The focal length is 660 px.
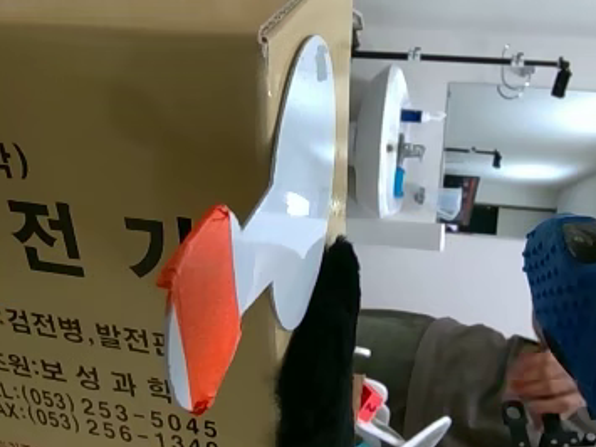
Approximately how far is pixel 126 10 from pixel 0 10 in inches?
1.01

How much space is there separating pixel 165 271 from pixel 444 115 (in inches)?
98.32

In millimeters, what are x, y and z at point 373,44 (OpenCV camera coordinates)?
(298, -704, 2569)

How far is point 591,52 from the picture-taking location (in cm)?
238.6

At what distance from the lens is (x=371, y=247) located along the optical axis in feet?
8.354

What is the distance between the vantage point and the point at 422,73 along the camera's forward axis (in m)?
2.557

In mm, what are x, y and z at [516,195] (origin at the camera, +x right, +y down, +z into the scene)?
(899, -114, 2676)

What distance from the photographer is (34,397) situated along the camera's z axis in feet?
0.601

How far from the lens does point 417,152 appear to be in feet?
8.070

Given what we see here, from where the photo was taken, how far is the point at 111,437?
7.26 inches

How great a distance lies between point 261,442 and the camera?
0.552 ft

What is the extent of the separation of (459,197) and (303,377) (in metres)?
2.442

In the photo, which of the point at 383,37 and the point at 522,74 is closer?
the point at 522,74

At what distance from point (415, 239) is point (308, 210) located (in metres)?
2.154

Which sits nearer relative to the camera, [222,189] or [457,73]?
[222,189]

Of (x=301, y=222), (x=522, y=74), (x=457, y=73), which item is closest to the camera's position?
(x=301, y=222)

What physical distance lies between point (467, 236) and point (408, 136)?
1.442 ft

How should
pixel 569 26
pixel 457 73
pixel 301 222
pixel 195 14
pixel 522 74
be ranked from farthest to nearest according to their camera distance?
pixel 457 73 → pixel 569 26 → pixel 522 74 → pixel 301 222 → pixel 195 14

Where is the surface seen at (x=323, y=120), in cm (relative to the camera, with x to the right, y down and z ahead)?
(0.6, -2.5, 15.9)

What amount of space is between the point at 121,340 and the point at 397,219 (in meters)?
2.242

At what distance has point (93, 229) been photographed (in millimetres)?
146

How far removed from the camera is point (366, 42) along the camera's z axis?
101.22 inches

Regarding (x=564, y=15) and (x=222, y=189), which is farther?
(x=564, y=15)
